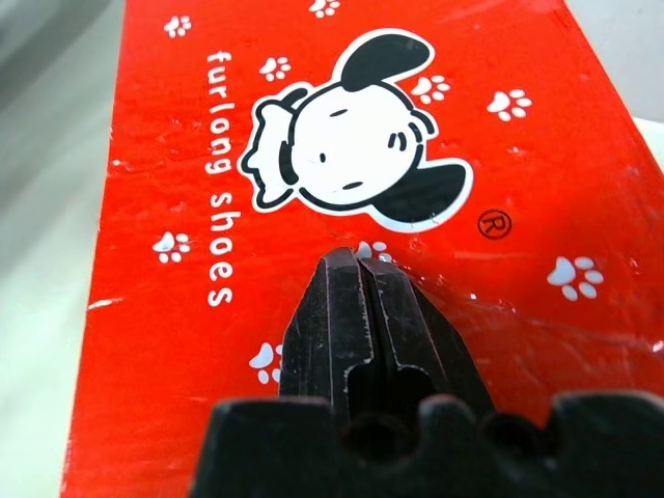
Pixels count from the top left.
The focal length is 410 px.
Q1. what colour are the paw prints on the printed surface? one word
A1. White

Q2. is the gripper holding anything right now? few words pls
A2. No, nothing between the jaws

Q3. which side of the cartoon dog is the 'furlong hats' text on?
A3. The text actually reads 'furlong shoes', not 'furlong hats', and it's to the left of the dog.

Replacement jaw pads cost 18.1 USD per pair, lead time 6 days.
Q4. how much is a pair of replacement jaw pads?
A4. A pair of replacement jaw pads costs 18.1 USD.

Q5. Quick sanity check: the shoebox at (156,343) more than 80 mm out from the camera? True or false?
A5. True.

